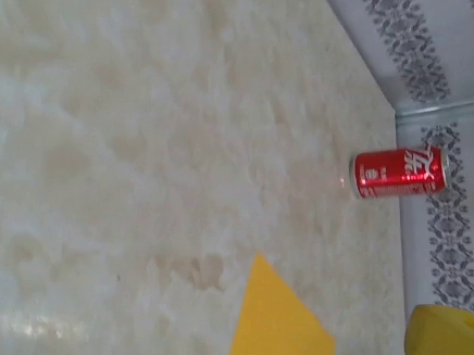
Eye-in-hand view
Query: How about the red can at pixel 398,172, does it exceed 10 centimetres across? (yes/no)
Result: No.
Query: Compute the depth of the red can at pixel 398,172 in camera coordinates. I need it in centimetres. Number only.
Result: 55.8
